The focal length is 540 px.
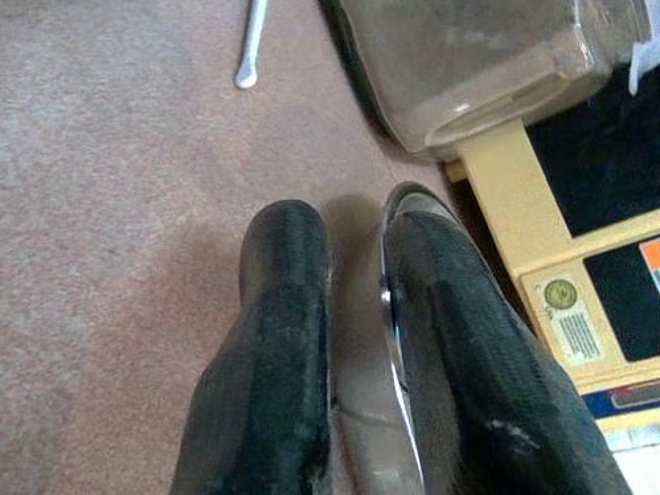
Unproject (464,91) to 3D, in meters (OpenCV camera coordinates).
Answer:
(0.063, -0.073, 0.249)

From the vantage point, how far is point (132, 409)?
10.1cm

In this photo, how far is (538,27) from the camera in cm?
23.0

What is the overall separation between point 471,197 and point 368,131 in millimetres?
144

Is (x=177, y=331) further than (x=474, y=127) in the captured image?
No

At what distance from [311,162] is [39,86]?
109 millimetres

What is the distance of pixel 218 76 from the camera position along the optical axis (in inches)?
6.52

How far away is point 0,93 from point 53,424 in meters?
0.061

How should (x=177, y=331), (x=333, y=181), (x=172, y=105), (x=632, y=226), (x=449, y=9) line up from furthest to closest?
(x=632, y=226), (x=449, y=9), (x=333, y=181), (x=172, y=105), (x=177, y=331)

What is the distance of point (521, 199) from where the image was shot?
34.1 centimetres

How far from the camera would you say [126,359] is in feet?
0.338

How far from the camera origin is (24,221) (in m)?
0.094

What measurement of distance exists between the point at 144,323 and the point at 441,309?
2.61 inches

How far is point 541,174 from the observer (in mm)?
334

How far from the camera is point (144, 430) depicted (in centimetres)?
10.1

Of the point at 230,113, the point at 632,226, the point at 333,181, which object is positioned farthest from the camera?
the point at 632,226

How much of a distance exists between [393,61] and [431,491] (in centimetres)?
22.2

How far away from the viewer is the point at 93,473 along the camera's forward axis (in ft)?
0.295

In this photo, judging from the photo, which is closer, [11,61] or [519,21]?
[11,61]

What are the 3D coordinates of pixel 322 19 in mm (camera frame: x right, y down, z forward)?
(-4, -117, 267)

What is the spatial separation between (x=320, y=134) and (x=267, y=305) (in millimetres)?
155

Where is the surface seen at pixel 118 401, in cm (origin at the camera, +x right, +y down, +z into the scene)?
(-3.9, 2.8, 9.8)

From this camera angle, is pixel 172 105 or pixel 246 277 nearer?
pixel 246 277
